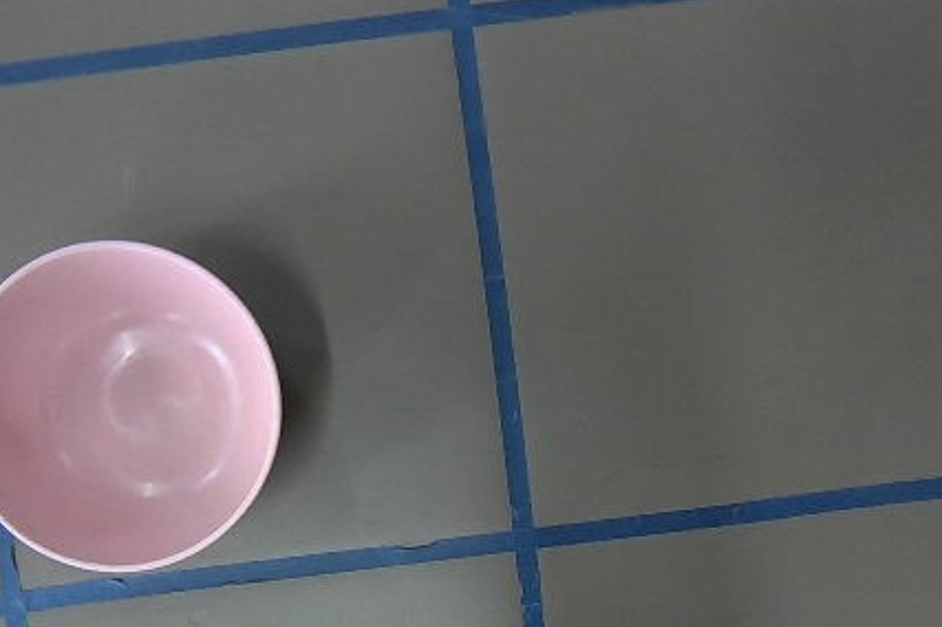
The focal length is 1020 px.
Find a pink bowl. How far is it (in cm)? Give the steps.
Location: (118, 396)
Edges: (115, 241), (115, 570)
Size in the image = 570 - 241 = 329 px
Actual size ≈ 13.4 cm
Distance = focal length × actual size / size in the image = 1020 × 13.4 / 329 = 41.5 cm
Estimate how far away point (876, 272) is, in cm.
46.5
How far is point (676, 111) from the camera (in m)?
0.461
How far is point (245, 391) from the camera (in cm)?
45.1
